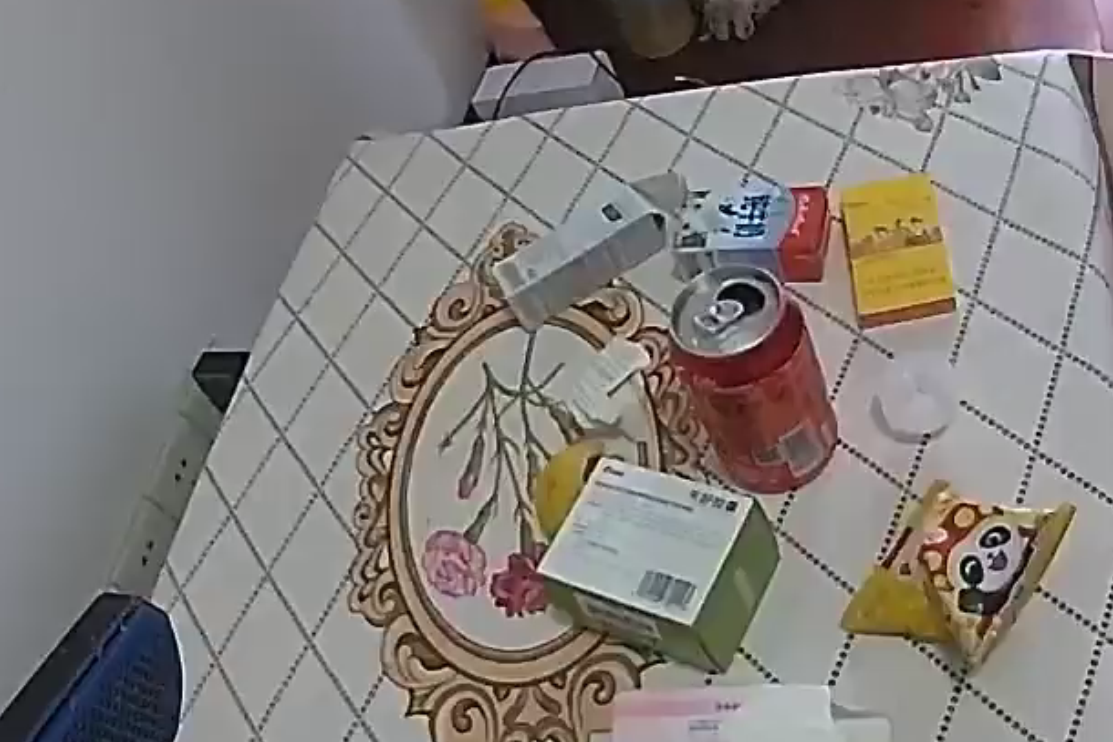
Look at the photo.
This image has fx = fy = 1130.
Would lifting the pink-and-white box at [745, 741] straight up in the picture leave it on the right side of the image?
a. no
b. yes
b
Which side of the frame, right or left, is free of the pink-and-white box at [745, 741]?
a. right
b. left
b
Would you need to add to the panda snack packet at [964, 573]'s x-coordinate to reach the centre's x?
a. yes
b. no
b
